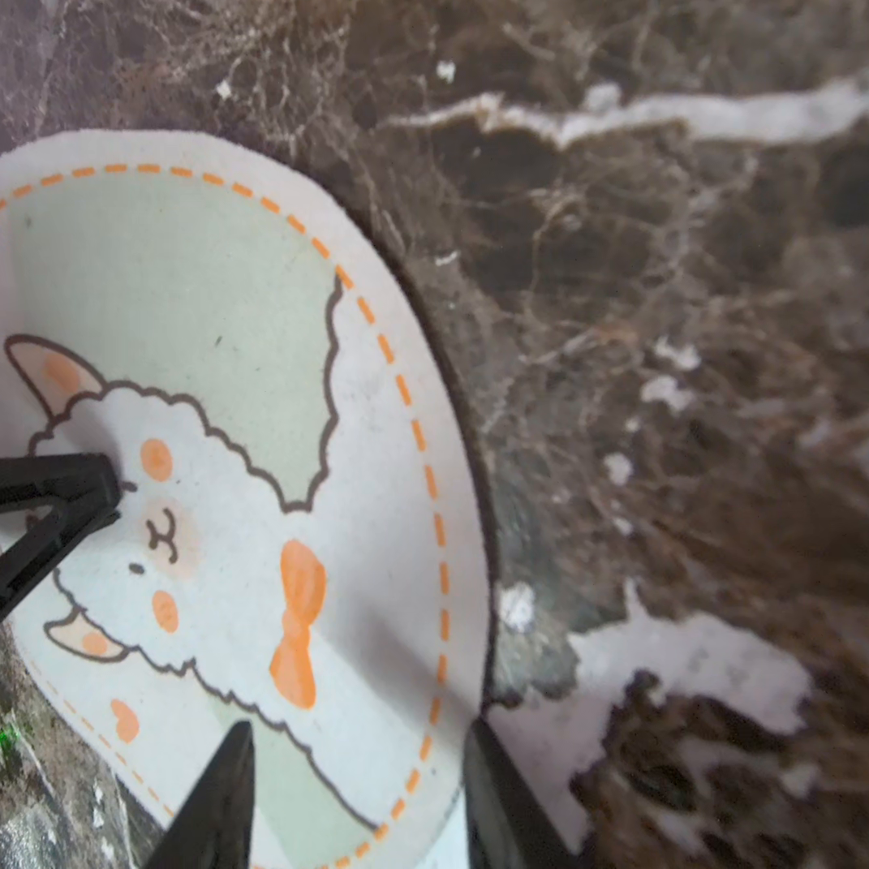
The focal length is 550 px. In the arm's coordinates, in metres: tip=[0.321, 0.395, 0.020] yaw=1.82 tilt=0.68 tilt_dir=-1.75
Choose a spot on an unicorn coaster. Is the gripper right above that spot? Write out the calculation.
Unicorn coaster: at (196, 333)
Going straight down, the gripper lands at: (395, 656)
Offset right in the image ≈ -0.059 m
Offset up in the image ≈ 0.053 m
Image right, in the arm's axes = (cos(yaw), sin(yaw)) = (cos(1.82), sin(1.82)) = (-0.247, 0.969)
Image up, in the arm's axes = (-sin(yaw), cos(yaw)) = (-0.969, -0.247)
Move = offset right × image right + offset up × image up = -0.059 × (-0.247, 0.969) + 0.053 × (-0.969, -0.247) = (-0.037, -0.070) m
Goal = tip + move = (0.321, 0.395) + (-0.037, -0.070) = (0.284, 0.325) m
Distance to move = √((-0.037)² + (-0.070)²) = 0.079 m
Lined up (within 0.02 m)? 0.079 ≥ 0.02, so no
